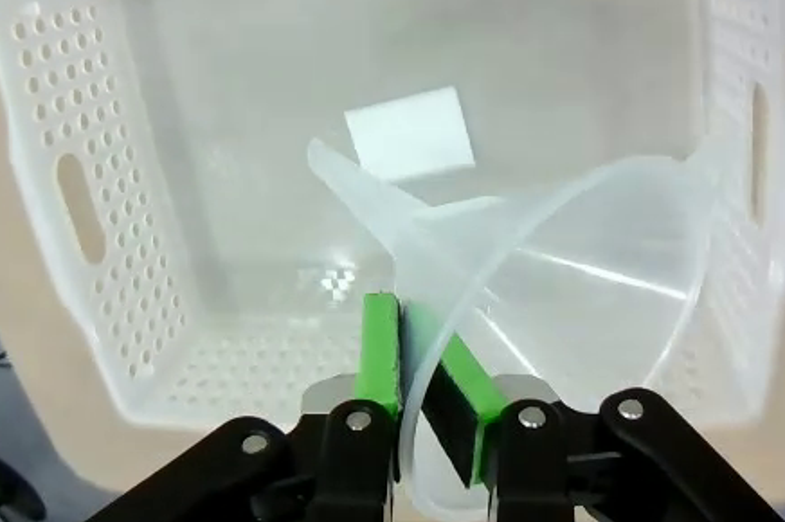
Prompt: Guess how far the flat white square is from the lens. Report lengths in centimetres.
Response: Approx. 28.2 cm.

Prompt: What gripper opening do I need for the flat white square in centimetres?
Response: Approx. 3.5 cm.

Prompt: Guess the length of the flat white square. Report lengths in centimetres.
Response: Approx. 5.0 cm.

